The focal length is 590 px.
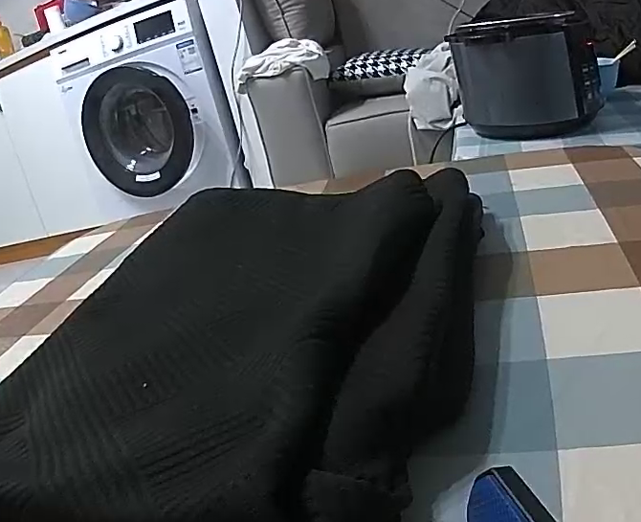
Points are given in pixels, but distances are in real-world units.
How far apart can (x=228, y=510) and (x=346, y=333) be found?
5.26 inches

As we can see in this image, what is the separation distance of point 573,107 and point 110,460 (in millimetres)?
1105

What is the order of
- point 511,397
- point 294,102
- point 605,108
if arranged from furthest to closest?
point 294,102 → point 605,108 → point 511,397

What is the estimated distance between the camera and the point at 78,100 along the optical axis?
8.001ft

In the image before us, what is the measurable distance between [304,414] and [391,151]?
178.5cm

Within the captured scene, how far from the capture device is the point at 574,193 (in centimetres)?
53.0

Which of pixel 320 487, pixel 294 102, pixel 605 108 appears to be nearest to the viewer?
pixel 320 487

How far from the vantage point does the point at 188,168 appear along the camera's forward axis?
2.39 m

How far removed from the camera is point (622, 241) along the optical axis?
41.5 centimetres

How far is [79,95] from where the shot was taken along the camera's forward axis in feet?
7.96

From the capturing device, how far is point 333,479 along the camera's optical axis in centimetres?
21.8

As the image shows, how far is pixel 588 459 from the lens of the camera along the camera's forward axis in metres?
0.23

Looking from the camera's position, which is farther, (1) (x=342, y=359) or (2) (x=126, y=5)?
(2) (x=126, y=5)

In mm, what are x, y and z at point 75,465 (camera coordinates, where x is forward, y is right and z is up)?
(256, -118, -100)

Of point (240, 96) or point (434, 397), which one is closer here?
point (434, 397)

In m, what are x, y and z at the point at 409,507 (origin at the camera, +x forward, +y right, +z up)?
(0.233, 0.041, -0.103)

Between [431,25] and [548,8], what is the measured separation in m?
0.81

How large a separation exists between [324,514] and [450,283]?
7.27 inches

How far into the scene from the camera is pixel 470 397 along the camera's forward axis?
29.4 cm

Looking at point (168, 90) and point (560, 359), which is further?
point (168, 90)

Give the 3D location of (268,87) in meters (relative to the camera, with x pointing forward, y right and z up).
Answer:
(1.995, -0.169, 0.610)

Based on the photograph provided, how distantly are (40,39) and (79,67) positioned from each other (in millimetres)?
496

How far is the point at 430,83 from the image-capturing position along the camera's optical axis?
1.73 metres
